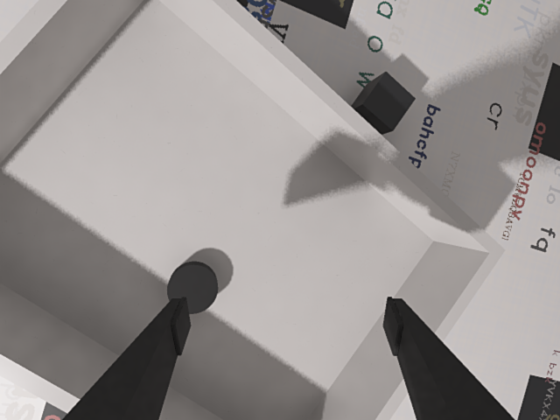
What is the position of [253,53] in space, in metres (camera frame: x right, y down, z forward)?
(-0.014, -0.080, 0.177)

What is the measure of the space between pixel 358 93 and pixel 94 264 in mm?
196

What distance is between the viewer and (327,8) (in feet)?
0.731

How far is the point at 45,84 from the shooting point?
172 mm

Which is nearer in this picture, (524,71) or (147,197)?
(147,197)

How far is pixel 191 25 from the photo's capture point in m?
0.199

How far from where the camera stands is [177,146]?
204mm

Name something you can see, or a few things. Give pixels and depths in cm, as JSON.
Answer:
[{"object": "bin", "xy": [220, 185], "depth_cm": 21.1}, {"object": "block", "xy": [383, 103], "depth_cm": 20.7}, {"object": "cap", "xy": [193, 285], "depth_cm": 19.9}]

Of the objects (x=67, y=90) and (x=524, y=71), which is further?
(x=524, y=71)

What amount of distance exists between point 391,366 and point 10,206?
0.232 m

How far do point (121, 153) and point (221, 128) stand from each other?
0.195 feet

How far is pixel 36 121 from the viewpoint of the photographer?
187 mm

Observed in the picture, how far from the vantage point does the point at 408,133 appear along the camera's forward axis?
0.786 feet

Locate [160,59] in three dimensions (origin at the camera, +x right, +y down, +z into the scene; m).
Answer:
(-0.069, -0.087, 0.200)

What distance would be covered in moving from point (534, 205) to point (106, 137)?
305 mm

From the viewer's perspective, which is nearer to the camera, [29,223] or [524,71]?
[29,223]

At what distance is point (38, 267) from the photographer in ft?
0.629

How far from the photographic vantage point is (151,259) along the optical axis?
0.670 ft
